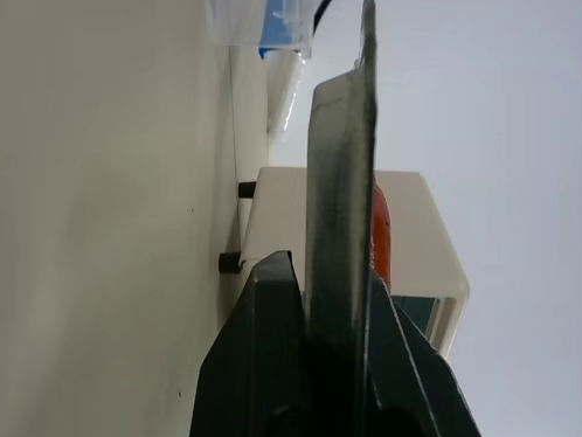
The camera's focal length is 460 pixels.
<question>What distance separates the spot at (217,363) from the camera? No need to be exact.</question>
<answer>Somewhere near 0.06 metres.</answer>
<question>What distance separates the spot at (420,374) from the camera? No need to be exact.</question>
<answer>Somewhere near 0.06 metres.</answer>
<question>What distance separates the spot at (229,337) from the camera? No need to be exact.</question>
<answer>Somewhere near 0.07 metres.</answer>
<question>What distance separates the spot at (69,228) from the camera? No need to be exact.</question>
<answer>Somewhere near 0.09 metres.</answer>
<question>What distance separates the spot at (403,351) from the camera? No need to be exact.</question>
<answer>Somewhere near 0.06 metres.</answer>
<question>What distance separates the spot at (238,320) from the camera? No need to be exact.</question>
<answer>Somewhere near 0.07 metres.</answer>
